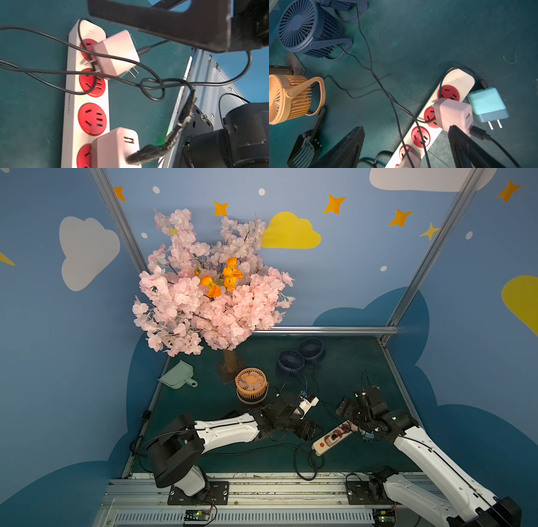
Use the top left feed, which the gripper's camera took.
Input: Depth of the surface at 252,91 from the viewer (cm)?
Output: 58.4 cm
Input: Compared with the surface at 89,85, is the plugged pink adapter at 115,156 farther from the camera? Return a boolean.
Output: false
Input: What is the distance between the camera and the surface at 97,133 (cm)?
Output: 20.5 cm
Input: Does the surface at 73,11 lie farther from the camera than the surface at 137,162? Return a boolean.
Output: true
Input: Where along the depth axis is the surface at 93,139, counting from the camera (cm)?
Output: 20.0 cm
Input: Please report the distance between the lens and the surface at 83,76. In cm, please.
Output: 22.3 cm
